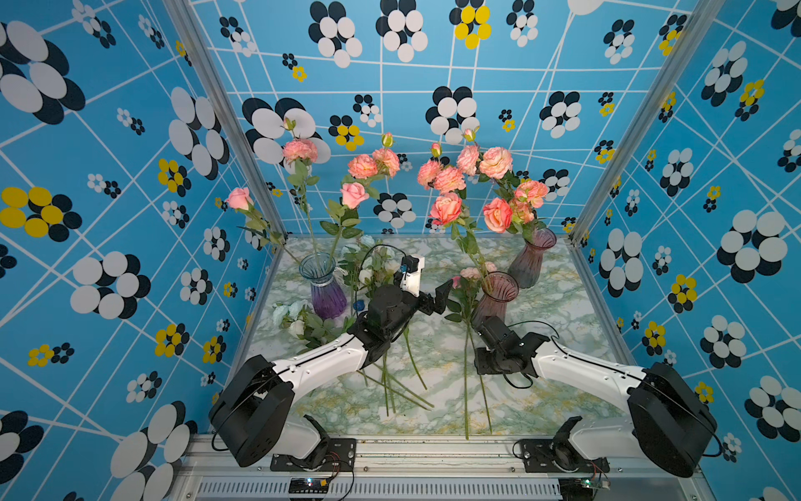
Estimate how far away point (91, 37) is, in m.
0.528
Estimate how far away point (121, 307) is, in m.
0.587
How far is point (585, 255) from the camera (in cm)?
121.3
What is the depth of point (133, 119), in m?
0.605
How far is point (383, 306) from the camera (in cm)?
59.3
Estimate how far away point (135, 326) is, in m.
0.613
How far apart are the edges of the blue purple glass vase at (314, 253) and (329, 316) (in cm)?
21.1
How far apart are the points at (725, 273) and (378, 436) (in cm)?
88.8
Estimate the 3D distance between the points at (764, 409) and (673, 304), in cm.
27.2
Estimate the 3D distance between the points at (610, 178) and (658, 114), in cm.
21.5
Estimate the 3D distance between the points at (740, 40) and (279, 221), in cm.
137.6
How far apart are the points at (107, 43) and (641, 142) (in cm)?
128.8
